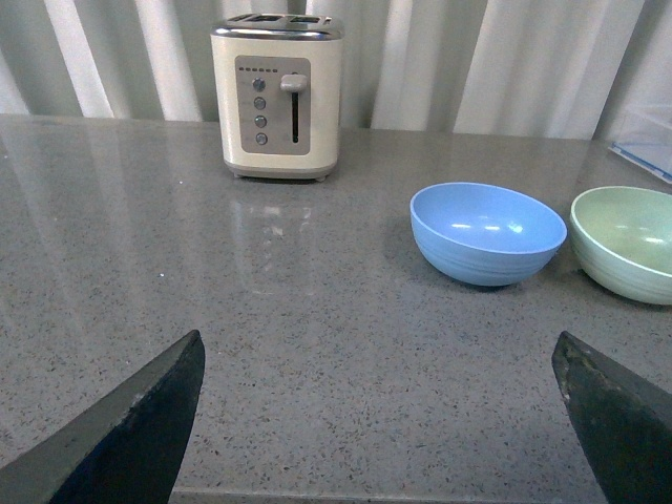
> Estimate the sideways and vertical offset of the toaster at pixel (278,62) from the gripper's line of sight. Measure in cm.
Left: 7.2 cm; up: 2.6 cm
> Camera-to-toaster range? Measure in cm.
46.5 cm
